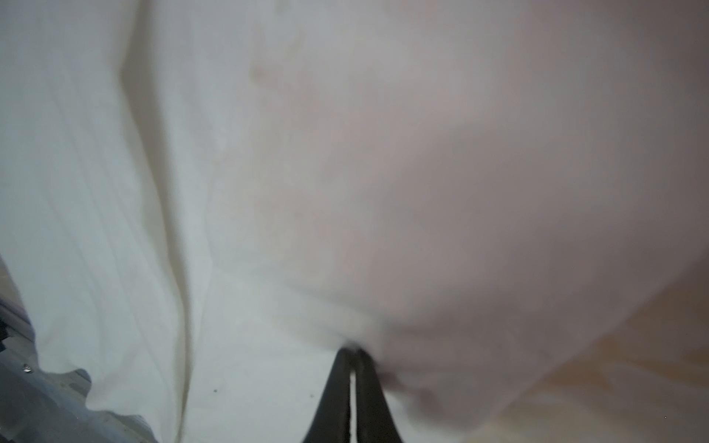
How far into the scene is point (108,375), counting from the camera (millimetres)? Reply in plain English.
Looking through the camera, point (108,375) is about 158 millimetres away.

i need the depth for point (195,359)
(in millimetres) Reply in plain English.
The z-distance from the camera to point (195,359) is 121 millimetres.

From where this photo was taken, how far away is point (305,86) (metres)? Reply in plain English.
Looking through the camera, point (305,86) is about 0.061 metres away.

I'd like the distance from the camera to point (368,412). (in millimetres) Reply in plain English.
The camera is separated from point (368,412) by 64 millimetres.

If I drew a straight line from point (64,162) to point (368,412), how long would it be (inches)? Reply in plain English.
A string stretched from point (64,162) to point (368,412) would measure 5.4 inches.

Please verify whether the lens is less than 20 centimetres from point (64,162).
yes

